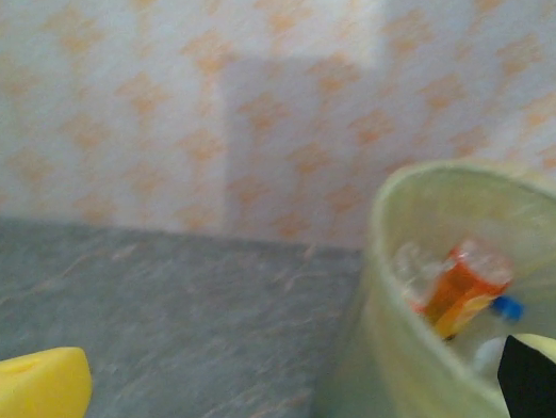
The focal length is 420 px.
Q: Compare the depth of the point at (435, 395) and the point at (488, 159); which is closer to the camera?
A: the point at (435, 395)
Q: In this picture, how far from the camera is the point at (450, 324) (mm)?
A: 441 millimetres
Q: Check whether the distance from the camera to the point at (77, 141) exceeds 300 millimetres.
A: yes
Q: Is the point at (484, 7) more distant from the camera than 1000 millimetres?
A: no
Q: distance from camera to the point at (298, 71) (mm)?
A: 482 millimetres
